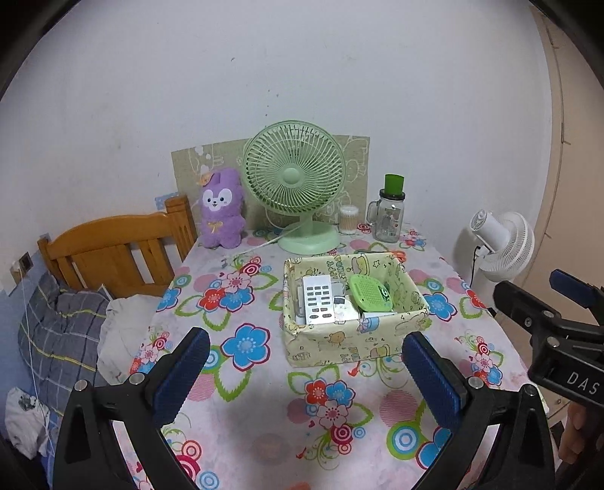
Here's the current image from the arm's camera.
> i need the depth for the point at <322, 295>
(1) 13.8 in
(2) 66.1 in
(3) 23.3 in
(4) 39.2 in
(1) 13.8 in
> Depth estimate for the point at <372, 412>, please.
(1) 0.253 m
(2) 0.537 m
(1) 0.253 m
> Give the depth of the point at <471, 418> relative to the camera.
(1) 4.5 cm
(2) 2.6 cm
(1) 4.5 cm
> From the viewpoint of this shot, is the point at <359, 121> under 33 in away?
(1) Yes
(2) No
(1) Yes
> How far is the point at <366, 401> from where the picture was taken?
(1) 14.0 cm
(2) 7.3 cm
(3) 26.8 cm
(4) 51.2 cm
(3) 26.8 cm
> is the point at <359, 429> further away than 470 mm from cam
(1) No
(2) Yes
(1) No
